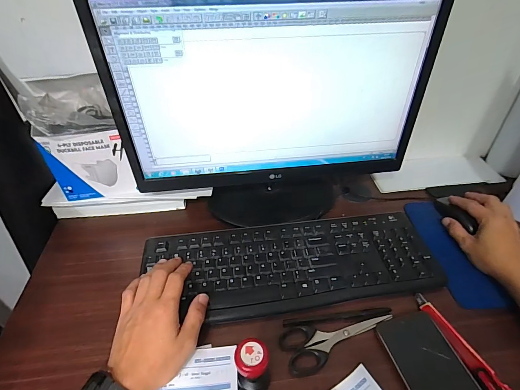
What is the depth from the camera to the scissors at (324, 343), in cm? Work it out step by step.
Edge pixels: (282, 333), (391, 318)
True span across the line of sight ≈ 14.0 cm
Span in the image = √((391 - 282)² + (333 - 318)²) = 110 px
Focal length ≈ 300 px
Depth = focal length × true span / span in the image = 300 × 14.0 / 110 = 38.2 cm
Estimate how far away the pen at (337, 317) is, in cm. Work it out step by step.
Edge pixels: (282, 325), (392, 311)
True span across the line of sight ≈ 14.9 cm
Span in the image = √((392 - 282)² + (325 - 311)²) = 111 px
Depth = focal length × true span / span in the image = 300 × 14.9 / 111 = 40.3 cm
